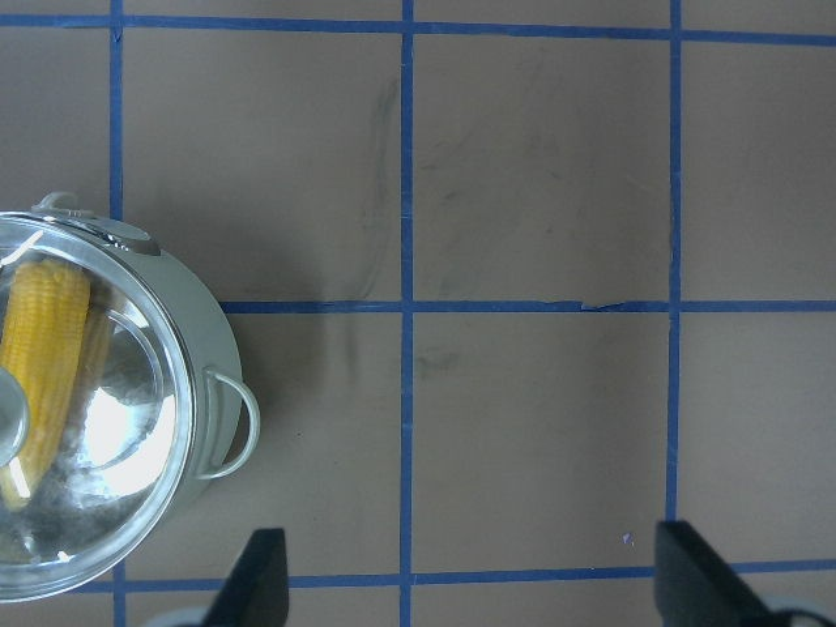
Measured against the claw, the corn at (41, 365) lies left.
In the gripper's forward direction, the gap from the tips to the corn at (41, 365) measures 25.6 centimetres.
